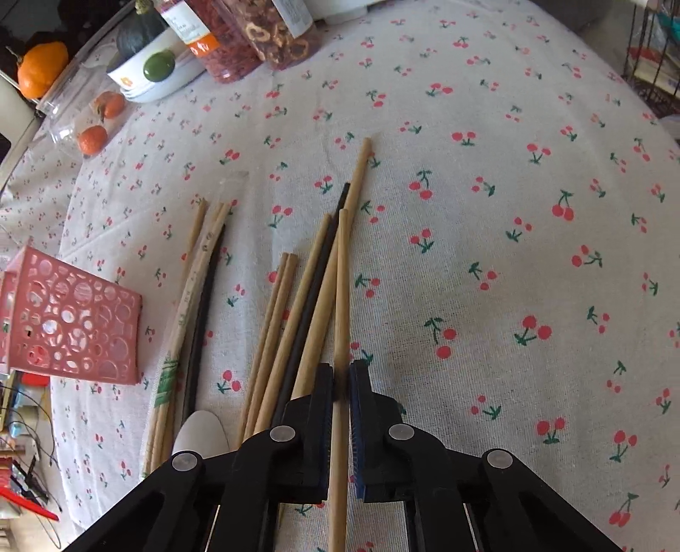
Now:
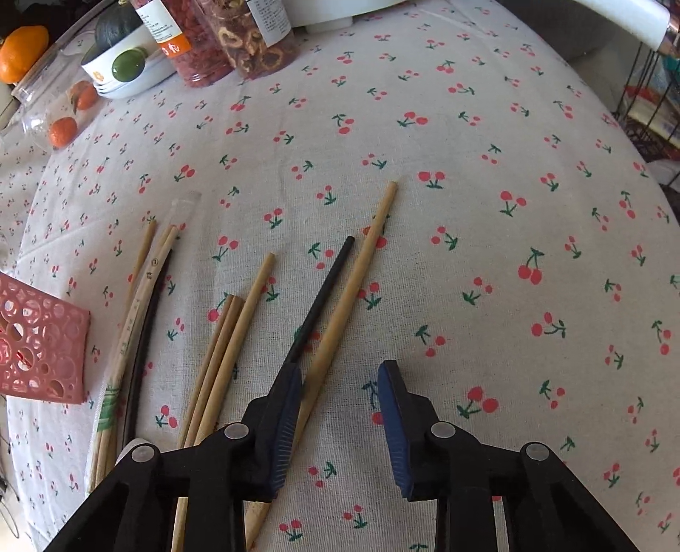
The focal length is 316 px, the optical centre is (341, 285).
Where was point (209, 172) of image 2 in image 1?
[254, 153]
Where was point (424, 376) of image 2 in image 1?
[481, 309]
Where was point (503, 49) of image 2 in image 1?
[510, 23]
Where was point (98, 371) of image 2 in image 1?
[154, 349]
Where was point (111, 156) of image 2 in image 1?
[149, 153]
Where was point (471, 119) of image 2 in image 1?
[491, 85]
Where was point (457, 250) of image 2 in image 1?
[496, 196]
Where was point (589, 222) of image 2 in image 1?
[609, 166]
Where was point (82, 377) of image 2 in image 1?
[136, 358]
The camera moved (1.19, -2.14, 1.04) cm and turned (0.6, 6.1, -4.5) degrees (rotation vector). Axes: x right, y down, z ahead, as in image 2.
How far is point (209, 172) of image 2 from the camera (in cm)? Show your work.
Same point in image 1: (254, 153)
Lens distortion: too large to triangulate
Depth ≈ 17.9 cm
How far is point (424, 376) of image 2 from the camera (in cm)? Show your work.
Same point in image 1: (481, 309)
Lens distortion: too large to triangulate
Depth ≈ 12.2 cm
